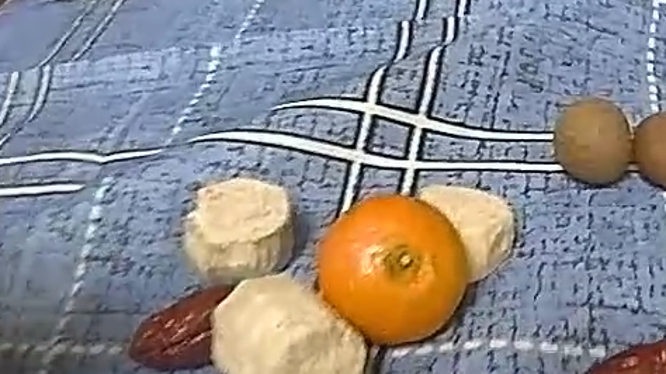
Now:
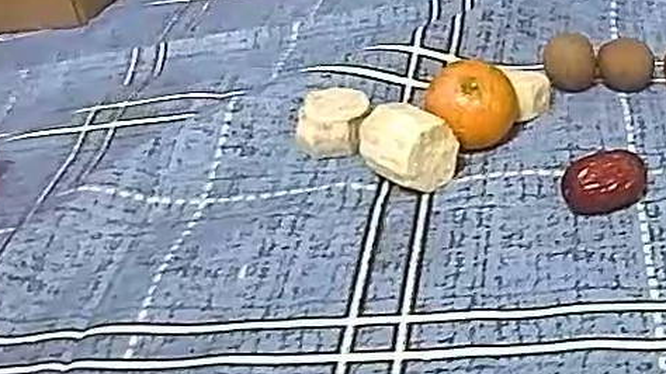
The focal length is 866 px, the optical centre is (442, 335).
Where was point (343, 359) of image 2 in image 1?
out of view
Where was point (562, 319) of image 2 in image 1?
out of view
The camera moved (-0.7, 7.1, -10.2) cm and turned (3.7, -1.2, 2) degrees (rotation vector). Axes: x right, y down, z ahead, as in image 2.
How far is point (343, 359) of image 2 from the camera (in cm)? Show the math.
In image 1: out of view, so can't triangulate
Estimated depth ≈ 24.1 cm
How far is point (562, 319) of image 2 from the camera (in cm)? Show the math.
In image 1: out of view, so can't triangulate
Estimated depth ≈ 24.1 cm
